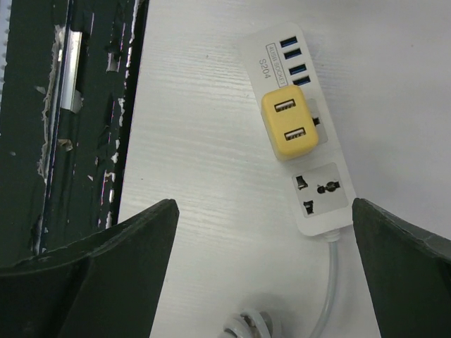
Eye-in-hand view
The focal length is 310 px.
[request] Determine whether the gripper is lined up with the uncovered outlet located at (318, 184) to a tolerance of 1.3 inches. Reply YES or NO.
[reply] NO.
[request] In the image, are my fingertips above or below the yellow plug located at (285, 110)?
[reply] The fingertips appear below the yellow plug located at (285, 110) in the image.
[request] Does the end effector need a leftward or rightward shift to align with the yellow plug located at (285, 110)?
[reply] Aligning the TCP with the yellow plug located at (285, 110) requires a shift to the right.
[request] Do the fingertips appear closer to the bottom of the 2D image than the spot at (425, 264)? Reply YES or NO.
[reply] NO.
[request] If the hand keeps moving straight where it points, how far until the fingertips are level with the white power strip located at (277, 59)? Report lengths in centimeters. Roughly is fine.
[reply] In the gripper's forward direction, the gap from the tips to the white power strip located at (277, 59) measures 13 centimeters.
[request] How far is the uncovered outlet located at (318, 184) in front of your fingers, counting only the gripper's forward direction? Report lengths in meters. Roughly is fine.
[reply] The approach-axis offset between the TCP and the uncovered outlet located at (318, 184) is 0.05 meters.
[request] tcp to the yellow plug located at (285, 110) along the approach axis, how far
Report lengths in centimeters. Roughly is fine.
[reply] Projected onto the approach axis, the distance from the fingertips to the yellow plug located at (285, 110) comes to 6 centimeters.
